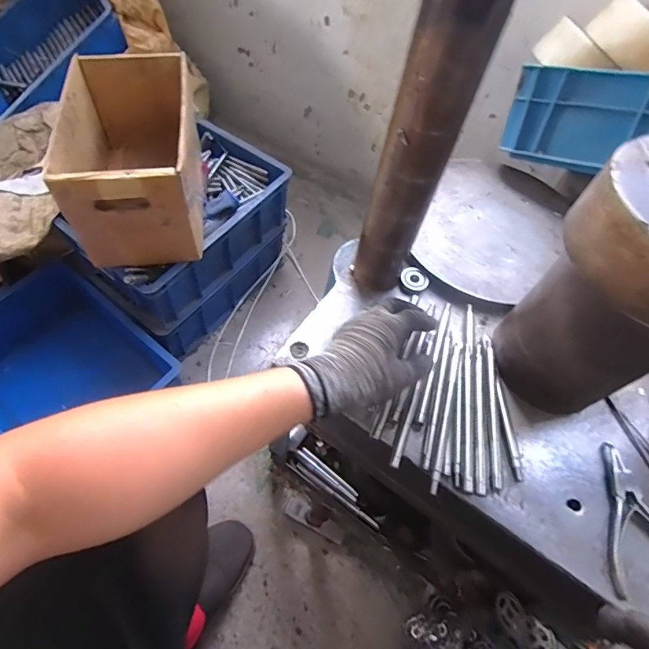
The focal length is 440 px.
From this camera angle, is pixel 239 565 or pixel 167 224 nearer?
pixel 167 224

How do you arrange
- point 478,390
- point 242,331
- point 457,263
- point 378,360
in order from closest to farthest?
point 378,360 → point 478,390 → point 457,263 → point 242,331

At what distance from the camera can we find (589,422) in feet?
1.696

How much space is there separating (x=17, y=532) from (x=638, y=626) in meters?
0.458

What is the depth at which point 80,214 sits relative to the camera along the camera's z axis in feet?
2.048

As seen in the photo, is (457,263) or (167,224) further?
(167,224)

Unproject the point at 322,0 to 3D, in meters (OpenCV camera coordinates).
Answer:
(-0.008, -0.725, 0.948)

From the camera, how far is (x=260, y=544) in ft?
2.654

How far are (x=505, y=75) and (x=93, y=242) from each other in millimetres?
828

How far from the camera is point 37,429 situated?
12.45 inches

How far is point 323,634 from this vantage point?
0.755 meters

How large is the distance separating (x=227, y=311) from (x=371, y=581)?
0.609 meters

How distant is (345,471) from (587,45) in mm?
790

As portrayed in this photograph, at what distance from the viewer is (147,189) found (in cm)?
59.6

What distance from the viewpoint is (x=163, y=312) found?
806 millimetres

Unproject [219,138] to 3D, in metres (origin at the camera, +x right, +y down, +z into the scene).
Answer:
(-0.236, -0.413, 0.942)

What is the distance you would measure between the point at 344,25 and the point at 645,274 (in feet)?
2.990

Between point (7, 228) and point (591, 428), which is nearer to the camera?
point (591, 428)

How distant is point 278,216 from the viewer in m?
0.963

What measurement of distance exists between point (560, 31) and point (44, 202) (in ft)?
3.012

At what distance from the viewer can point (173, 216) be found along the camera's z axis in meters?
0.646

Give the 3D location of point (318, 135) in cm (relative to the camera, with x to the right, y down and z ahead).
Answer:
(-2.2, -53.5, 121.5)

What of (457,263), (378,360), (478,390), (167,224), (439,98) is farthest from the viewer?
(167,224)
